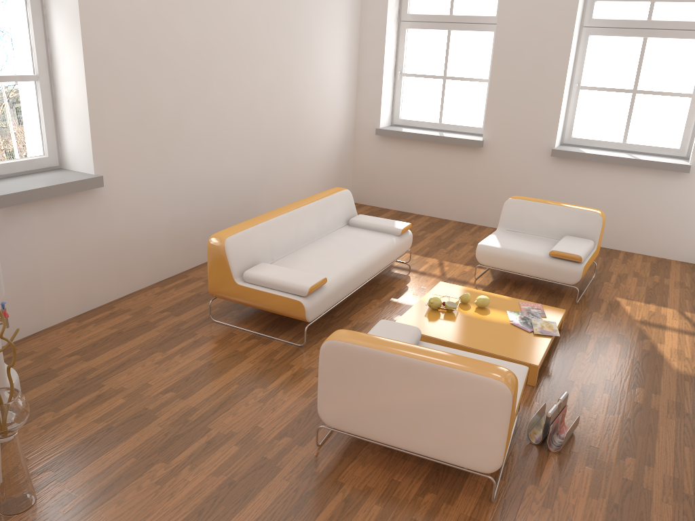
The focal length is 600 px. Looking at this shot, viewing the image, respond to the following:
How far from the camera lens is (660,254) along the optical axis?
634 centimetres

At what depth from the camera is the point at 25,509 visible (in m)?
2.57

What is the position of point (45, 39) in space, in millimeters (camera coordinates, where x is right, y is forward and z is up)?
(-2063, 4106, 1507)

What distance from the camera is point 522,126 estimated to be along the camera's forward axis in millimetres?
6647

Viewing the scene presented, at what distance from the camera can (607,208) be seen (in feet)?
21.2

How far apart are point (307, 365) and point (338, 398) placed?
0.99 m

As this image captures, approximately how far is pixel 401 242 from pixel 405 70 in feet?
10.9

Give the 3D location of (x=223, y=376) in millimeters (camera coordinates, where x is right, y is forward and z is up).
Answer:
(-760, 3694, -710)

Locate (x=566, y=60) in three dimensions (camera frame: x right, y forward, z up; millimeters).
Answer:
(2275, 6256, 2077)

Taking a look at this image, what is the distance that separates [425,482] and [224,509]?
0.95 m

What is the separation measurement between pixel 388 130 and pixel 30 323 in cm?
466

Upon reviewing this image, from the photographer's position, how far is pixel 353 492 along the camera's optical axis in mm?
2787

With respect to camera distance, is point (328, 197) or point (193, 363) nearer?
point (193, 363)

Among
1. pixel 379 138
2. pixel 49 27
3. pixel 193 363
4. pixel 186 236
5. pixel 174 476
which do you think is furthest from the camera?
pixel 379 138

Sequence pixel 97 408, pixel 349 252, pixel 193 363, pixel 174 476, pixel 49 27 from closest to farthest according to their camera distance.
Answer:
pixel 174 476
pixel 97 408
pixel 193 363
pixel 49 27
pixel 349 252

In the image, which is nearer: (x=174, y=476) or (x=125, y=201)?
(x=174, y=476)

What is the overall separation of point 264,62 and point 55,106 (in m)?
2.10

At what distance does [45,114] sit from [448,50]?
15.3 feet

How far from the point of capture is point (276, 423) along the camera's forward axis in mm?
3262

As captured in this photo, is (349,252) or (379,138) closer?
(349,252)

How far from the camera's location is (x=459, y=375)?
8.53 ft

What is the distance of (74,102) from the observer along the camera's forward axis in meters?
4.16

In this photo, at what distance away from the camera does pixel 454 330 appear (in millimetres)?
4112
